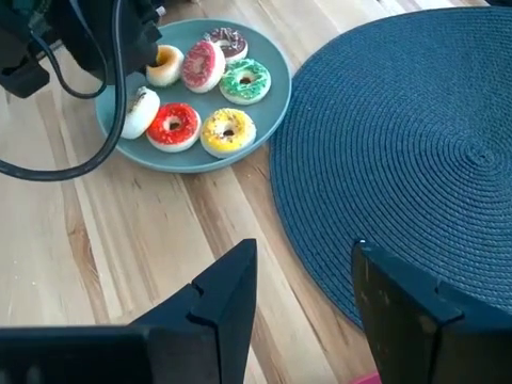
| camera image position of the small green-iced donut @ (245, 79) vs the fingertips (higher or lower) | higher |
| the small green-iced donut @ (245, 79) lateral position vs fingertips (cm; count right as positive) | -3.8 |
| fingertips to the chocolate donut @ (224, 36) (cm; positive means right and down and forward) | [-6.2, -8.3, +29.8] |
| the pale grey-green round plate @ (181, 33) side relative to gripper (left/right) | left |
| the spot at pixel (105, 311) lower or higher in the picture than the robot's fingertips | lower |
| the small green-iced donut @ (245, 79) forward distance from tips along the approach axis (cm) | 26.7 |
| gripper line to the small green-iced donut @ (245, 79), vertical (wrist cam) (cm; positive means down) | -4.2 |
